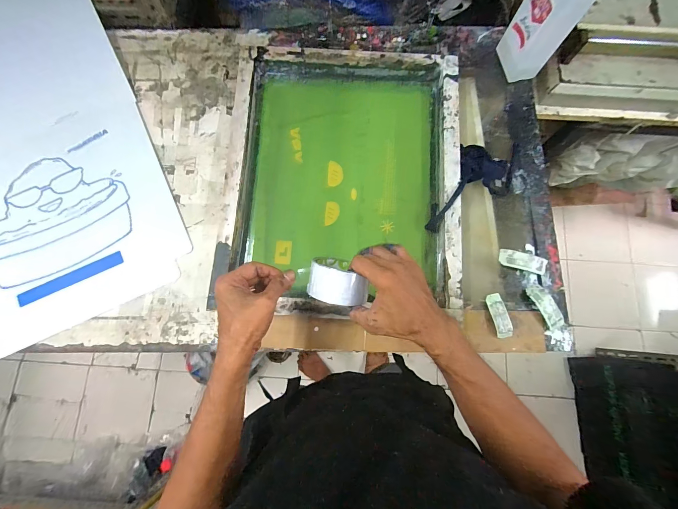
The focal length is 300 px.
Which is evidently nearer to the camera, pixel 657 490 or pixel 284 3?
pixel 284 3

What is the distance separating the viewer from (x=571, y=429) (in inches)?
46.55

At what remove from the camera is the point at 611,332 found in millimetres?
1240

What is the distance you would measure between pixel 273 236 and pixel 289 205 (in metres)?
0.07

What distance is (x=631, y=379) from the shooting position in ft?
3.65

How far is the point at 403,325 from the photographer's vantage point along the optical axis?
1.160ft

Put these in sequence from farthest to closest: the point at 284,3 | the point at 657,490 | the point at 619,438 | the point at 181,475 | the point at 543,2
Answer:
the point at 619,438, the point at 657,490, the point at 284,3, the point at 543,2, the point at 181,475

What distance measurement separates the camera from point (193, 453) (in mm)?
309

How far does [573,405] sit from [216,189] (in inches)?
58.92

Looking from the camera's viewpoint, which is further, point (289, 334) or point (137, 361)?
point (137, 361)

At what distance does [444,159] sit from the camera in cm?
58.4

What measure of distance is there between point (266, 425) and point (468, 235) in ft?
1.68

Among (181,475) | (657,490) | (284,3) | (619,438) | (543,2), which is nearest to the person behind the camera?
(181,475)

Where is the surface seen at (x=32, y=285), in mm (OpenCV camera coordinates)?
(-589, 60, 579)

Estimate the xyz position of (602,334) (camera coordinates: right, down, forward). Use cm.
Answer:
(108.9, 33.3, 124.5)

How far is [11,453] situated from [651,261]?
9.036ft

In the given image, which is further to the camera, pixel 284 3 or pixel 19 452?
pixel 19 452

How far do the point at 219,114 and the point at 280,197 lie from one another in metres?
0.23

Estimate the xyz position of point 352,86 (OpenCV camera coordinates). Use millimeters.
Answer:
(30, -361, 646)

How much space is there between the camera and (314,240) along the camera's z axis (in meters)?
0.59

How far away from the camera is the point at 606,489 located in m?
1.18

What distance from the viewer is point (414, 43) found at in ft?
2.17

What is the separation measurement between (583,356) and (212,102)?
5.385 feet
